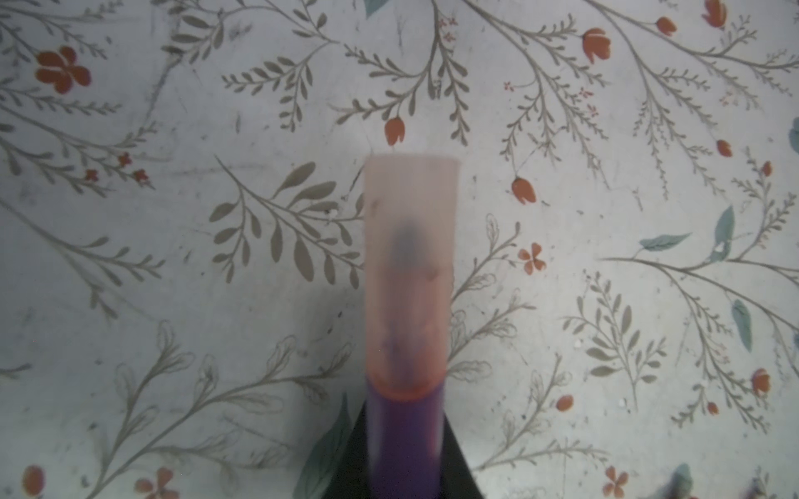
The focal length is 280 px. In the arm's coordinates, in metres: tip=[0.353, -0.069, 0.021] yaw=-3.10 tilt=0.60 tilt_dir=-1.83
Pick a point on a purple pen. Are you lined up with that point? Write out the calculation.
Purple pen: pixel (404, 431)
Going straight down, the gripper lands at: (397, 401)
Offset right in the picture ≈ -0.003 m
Offset up in the picture ≈ 0.002 m
Picture right, in the arm's axes = (cos(yaw), sin(yaw)) = (cos(-3.10), sin(-3.10)) = (-0.999, -0.042)
Picture up, in the arm's axes = (-sin(yaw), cos(yaw)) = (0.042, -0.999)
Move = offset right · picture right + offset up · picture up = -0.003 · (-0.999, -0.042) + 0.002 · (0.042, -0.999) = (0.003, -0.002) m
Target = tip + move = (0.353, -0.069) + (0.003, -0.002) = (0.356, -0.071) m
Distance to move = √(0.003² + (-0.002)²) = 0.004 m
Lined up (within 0.02 m)? 0.004 < 0.02, so yes
